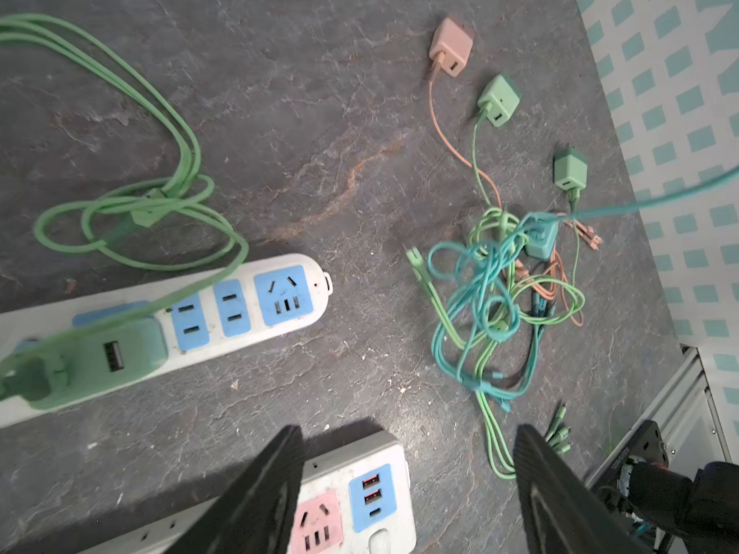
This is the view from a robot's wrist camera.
1. Would the white power strip at x=51, y=322 survive a crop that discards the left half of the image?
no
2. Imagine walking toward the camera from a point far beyond both objects along its line of sight. Which would you reach first, the white power strip at x=51, y=322 or the plug at x=454, y=35?
the plug
3. With image x growing to the right, if the target is the plug at x=454, y=35 and the gripper is at the white power strip at x=51, y=322, is the error (target x minus gripper x) positive or negative?
positive
4. Flicking between left and right images of a stereo camera here, which would appear to jump more: the plug at x=454, y=35 or the white power strip at x=51, y=322?
the white power strip
